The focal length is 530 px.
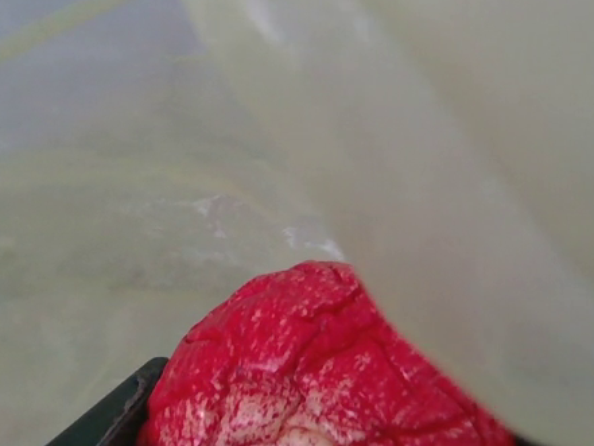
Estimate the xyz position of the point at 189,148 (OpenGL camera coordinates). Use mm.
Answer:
(-55, 38, -271)

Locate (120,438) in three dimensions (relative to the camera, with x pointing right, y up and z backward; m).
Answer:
(-0.023, -0.029, -0.072)

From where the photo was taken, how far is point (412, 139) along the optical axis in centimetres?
23.6

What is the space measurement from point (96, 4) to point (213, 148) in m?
0.173

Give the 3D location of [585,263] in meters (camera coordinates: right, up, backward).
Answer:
(0.116, -0.016, -0.208)

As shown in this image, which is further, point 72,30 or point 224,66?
point 72,30

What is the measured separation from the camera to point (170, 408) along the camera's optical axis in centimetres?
7.4

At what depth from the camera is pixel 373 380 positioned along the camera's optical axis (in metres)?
0.072

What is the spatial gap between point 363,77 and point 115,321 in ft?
0.515

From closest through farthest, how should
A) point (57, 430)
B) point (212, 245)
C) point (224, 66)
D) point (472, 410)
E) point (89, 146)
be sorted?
point (472, 410) < point (57, 430) < point (212, 245) < point (89, 146) < point (224, 66)

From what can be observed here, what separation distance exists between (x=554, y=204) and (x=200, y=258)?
0.502 ft

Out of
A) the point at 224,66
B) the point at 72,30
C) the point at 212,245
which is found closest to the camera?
the point at 212,245

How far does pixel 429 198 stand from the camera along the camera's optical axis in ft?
0.738

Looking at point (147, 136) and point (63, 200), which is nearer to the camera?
point (63, 200)

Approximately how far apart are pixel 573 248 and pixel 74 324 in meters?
0.204

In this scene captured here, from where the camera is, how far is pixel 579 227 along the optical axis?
0.702 ft

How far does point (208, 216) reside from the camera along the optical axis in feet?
0.803

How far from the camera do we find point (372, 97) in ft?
0.813

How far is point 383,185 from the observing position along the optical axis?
9.12 inches

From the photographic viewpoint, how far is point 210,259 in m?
0.231

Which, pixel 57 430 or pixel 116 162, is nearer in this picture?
pixel 57 430

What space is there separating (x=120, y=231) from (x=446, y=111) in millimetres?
159

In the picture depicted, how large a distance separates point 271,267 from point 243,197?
4.2 centimetres
